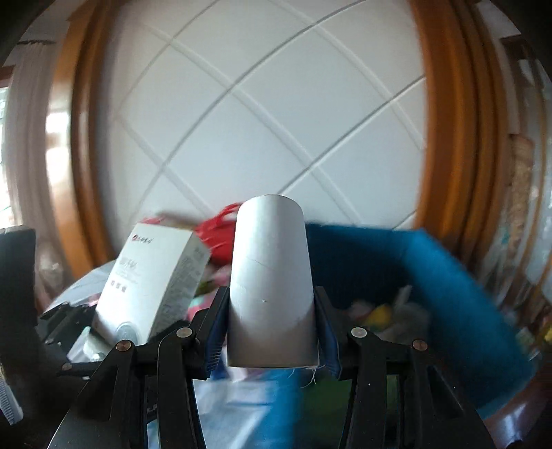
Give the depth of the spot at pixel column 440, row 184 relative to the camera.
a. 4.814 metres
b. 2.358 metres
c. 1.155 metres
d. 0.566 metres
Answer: d
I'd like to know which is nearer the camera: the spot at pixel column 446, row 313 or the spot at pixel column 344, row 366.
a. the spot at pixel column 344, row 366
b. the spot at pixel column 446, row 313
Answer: a
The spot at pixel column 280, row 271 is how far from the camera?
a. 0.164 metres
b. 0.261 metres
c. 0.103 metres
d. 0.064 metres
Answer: c
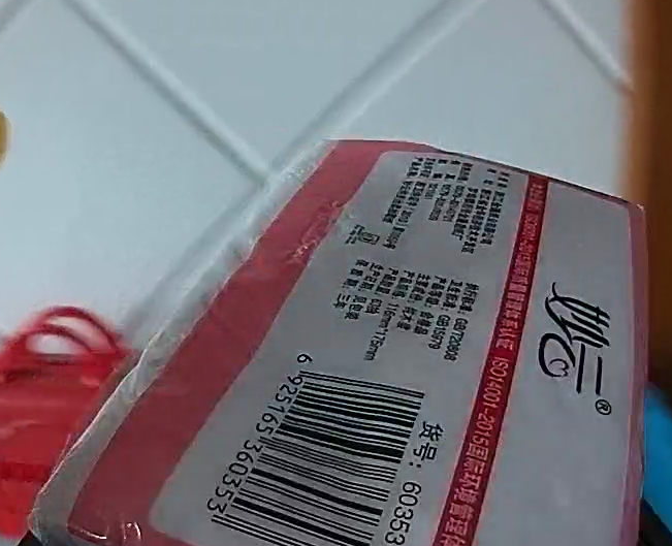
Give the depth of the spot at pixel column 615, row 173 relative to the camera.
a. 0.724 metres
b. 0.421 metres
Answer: a
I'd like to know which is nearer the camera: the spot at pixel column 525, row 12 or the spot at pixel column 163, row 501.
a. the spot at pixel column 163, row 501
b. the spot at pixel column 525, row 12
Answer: a
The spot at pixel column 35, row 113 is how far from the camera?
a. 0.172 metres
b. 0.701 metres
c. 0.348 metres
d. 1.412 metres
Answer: b
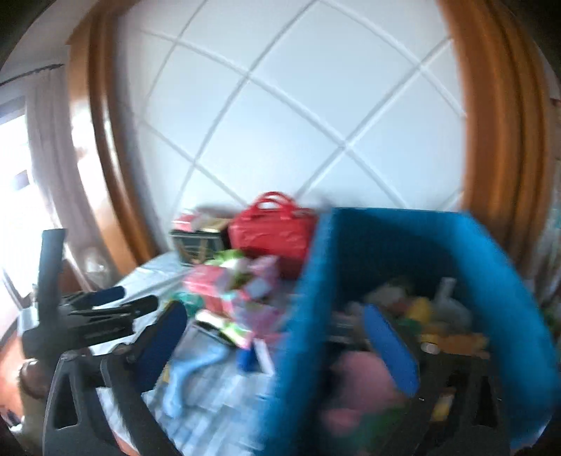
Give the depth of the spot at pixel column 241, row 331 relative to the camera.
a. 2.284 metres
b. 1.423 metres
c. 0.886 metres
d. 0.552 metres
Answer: d
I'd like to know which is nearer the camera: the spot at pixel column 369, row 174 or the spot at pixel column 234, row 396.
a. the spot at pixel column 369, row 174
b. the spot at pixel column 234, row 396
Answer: b
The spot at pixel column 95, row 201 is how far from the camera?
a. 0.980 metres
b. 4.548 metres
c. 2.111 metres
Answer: a
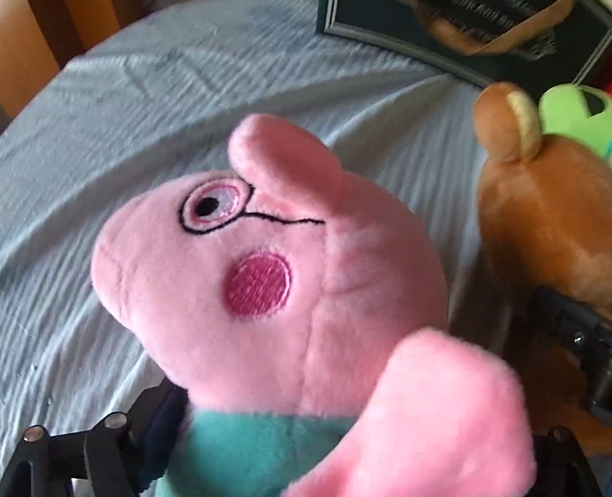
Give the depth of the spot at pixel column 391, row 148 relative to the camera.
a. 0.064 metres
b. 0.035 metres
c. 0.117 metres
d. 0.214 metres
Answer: d
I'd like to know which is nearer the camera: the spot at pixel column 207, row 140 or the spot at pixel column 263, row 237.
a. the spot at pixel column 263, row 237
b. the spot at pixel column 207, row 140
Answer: a
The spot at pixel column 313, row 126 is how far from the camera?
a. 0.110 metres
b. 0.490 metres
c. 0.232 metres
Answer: c
